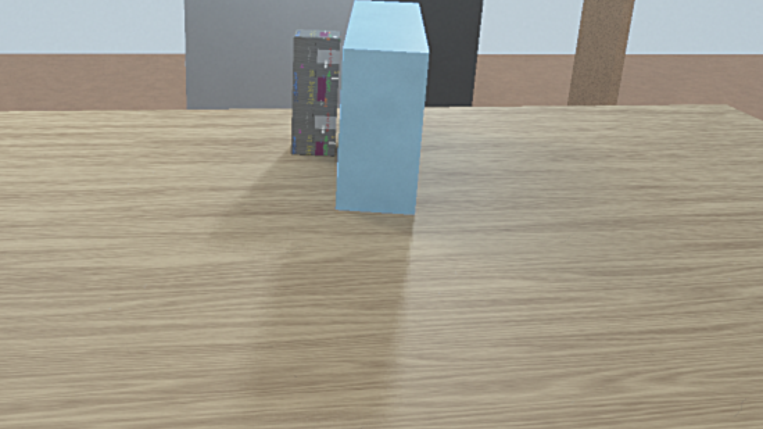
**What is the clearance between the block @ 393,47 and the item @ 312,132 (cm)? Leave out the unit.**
0.7

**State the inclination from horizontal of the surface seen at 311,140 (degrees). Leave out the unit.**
90

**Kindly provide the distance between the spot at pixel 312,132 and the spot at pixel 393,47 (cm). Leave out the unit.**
14.9

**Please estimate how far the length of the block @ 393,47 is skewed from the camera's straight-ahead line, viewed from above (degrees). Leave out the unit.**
1

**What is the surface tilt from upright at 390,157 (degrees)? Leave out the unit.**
0

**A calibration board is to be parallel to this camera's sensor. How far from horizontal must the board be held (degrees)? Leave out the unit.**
67

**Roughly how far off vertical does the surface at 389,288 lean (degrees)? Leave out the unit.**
90

